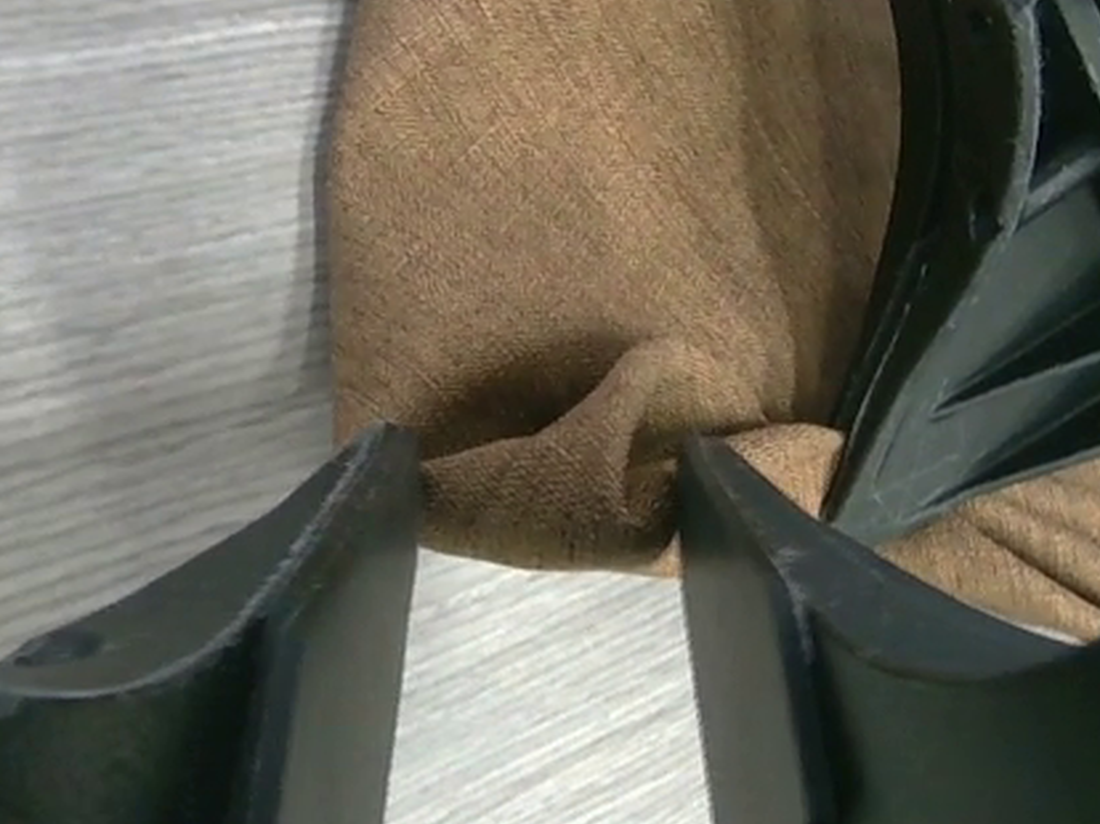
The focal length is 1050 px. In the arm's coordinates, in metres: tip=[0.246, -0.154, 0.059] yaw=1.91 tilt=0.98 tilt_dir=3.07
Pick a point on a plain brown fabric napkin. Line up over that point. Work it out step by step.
Plain brown fabric napkin: at (615, 155)
Spot straight below the gripper: (478, 440)
Offset right in the image ≈ 0.040 m
Offset up in the image ≈ 0.051 m
Image right, in the arm's axes = (cos(yaw), sin(yaw)) = (cos(1.91), sin(1.91)) = (-0.333, 0.943)
Image up, in the arm's axes = (-sin(yaw), cos(yaw)) = (-0.943, -0.333)
Move = offset right × image right + offset up × image up = 0.040 × (-0.333, 0.943) + 0.051 × (-0.943, -0.333) = (-0.061, 0.021) m
Target = tip + move = (0.246, -0.154) + (-0.061, 0.021) = (0.185, -0.133) m
Distance to move = √((-0.061)² + 0.021²) = 0.065 m
Already lined up (within 0.02 m)? 0.065 ≥ 0.02, so no
